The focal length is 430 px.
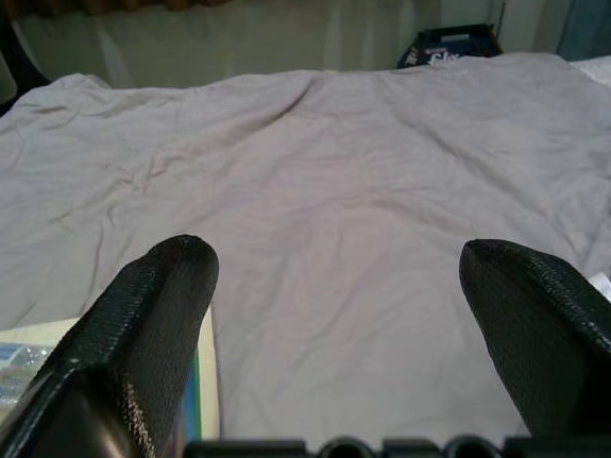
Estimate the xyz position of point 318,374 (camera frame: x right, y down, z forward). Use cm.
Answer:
(1.2, 13.8, 41.0)

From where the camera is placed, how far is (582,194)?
594 mm

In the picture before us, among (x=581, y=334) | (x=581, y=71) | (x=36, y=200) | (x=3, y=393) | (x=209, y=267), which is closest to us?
(x=581, y=334)

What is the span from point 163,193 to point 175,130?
22.6 cm

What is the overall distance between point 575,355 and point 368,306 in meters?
0.414

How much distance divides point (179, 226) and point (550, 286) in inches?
22.75

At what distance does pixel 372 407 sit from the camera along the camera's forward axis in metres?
0.380

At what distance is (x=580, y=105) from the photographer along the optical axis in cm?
81.0

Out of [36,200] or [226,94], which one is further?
[226,94]

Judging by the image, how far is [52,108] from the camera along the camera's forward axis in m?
0.947

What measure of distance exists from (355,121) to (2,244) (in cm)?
62.0

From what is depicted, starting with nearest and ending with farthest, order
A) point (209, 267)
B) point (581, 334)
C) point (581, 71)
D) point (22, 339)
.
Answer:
point (581, 334)
point (209, 267)
point (22, 339)
point (581, 71)

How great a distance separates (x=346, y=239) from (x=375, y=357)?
7.21 inches

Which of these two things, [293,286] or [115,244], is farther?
[115,244]

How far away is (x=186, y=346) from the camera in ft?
0.276

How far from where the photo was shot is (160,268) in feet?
0.257

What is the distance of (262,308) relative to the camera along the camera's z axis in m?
0.479

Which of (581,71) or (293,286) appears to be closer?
(293,286)

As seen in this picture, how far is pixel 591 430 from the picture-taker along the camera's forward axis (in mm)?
64

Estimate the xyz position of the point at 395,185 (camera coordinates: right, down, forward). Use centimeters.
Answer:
(13.7, -6.6, 65.9)

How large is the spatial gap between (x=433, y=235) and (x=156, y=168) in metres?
0.471

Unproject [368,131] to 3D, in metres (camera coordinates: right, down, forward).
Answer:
(0.118, -0.185, 0.813)

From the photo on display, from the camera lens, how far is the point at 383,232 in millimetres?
571
